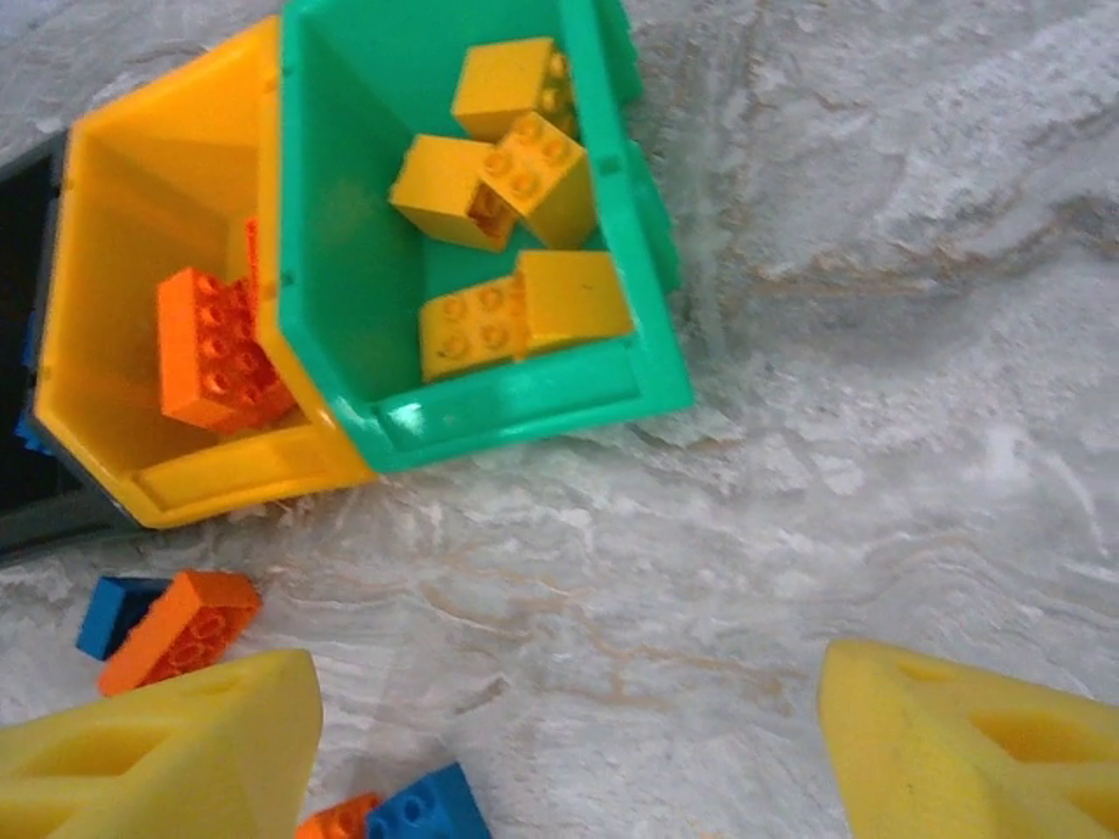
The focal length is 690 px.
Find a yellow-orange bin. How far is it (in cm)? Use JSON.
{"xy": [172, 165], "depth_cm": 32.0}
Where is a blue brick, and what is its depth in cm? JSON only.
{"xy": [123, 602], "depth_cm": 29.4}
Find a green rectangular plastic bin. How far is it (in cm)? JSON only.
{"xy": [371, 65], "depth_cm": 28.0}
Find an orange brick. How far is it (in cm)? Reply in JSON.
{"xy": [203, 610], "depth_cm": 28.1}
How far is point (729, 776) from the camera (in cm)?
21.1
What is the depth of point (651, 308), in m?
0.20
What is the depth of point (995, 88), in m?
0.23
